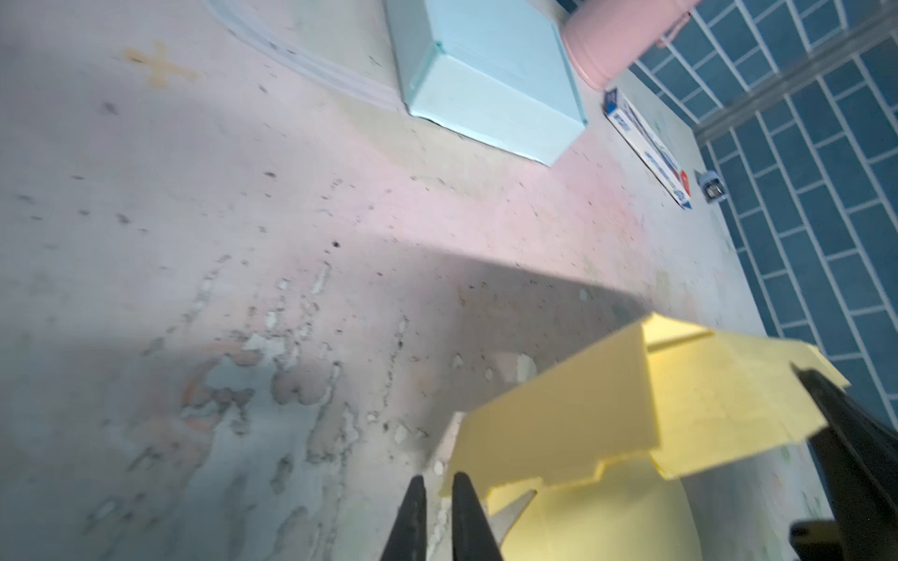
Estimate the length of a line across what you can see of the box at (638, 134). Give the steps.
True size ≈ 19.2 cm
Edge pixels: (605, 94), (689, 196)
Size in pixels = √((689 - 605)² + (196 - 94)²) = 132 px
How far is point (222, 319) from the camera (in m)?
0.123
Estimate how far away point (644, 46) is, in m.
0.372
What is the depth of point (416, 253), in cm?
18.2
